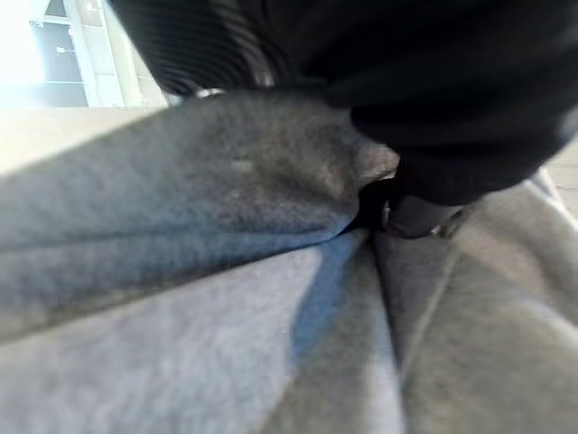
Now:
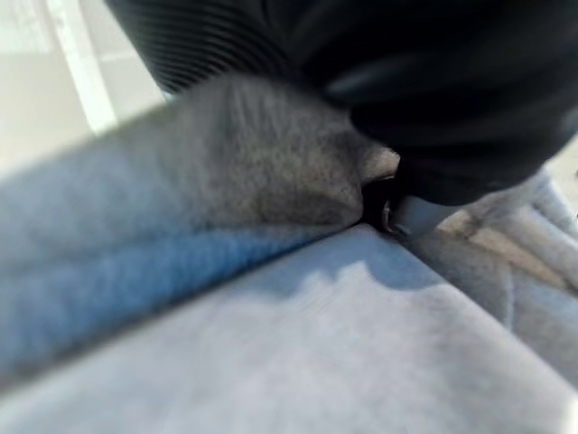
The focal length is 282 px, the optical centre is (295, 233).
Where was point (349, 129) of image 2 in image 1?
on the gripper
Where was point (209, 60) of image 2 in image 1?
on the gripper
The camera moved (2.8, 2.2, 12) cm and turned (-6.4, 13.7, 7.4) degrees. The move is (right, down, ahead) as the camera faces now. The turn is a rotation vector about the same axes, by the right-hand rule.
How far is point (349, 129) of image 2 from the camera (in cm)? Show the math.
Same point in image 1: it moves with the camera, so can't triangulate
Depth by eye: about 7.0 cm
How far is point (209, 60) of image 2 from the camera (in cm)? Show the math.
Same point in image 1: it moves with the camera, so can't triangulate
Depth by eye: about 6.0 cm
